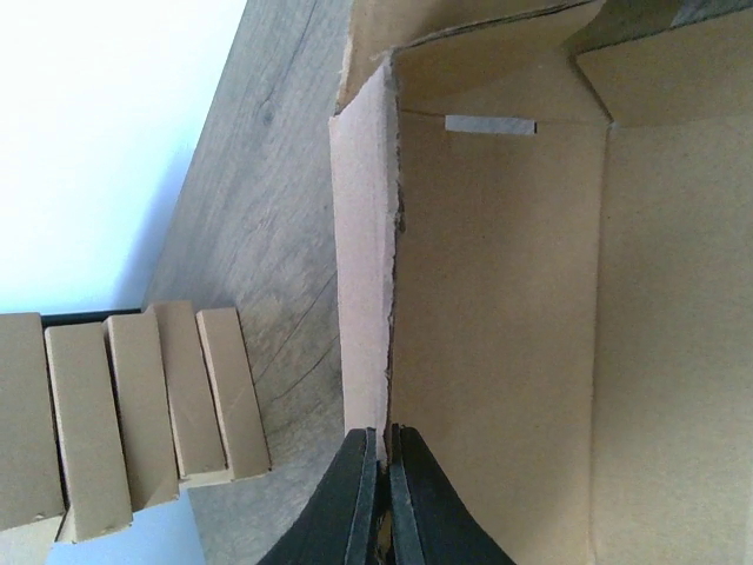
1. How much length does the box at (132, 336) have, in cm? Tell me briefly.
close to 13 cm
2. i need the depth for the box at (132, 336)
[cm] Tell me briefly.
About 32 cm.
